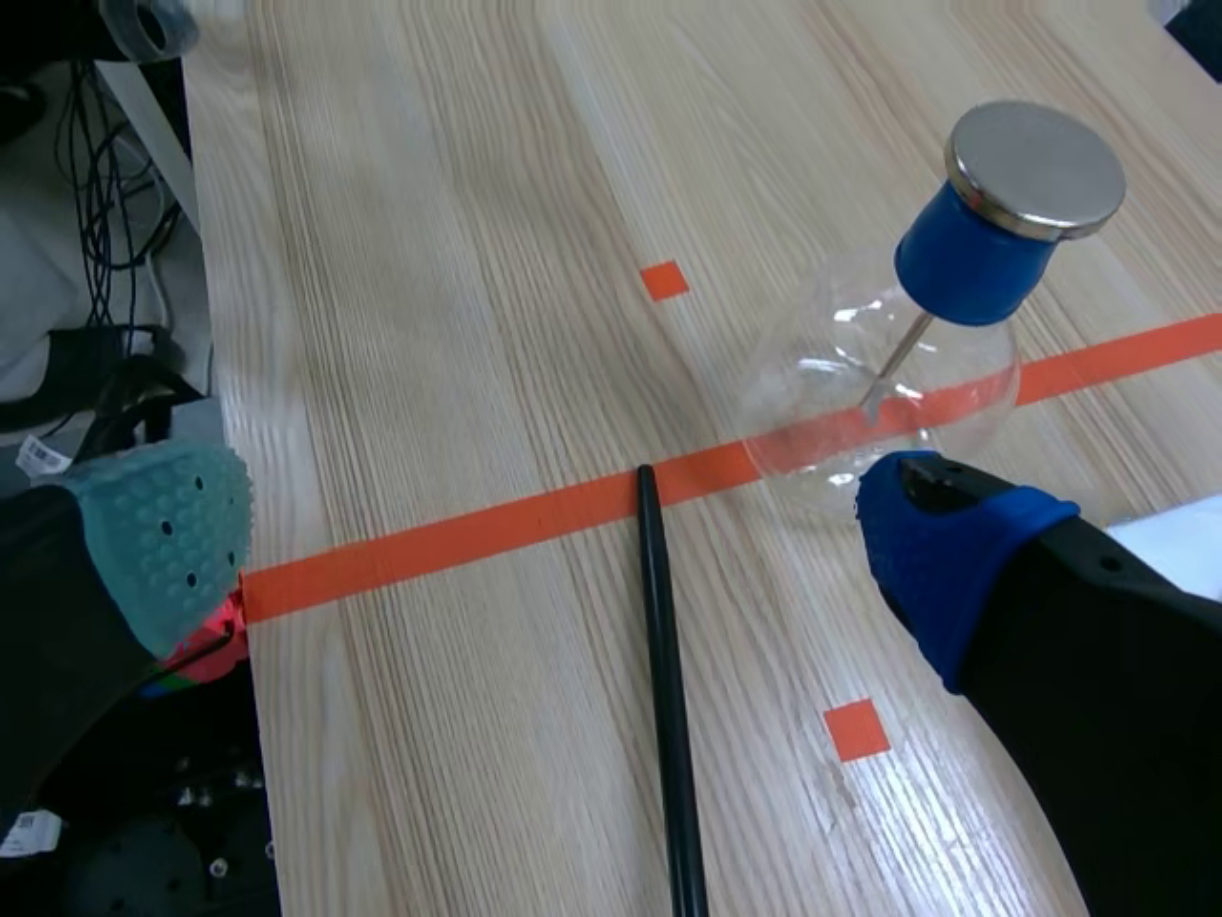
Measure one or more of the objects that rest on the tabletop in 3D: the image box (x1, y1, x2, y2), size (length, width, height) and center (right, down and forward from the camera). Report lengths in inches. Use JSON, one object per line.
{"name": "glass jar", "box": [741, 101, 1125, 516], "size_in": [3.4, 2.6, 6.0], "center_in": [3.8, -1.4, 10.1]}

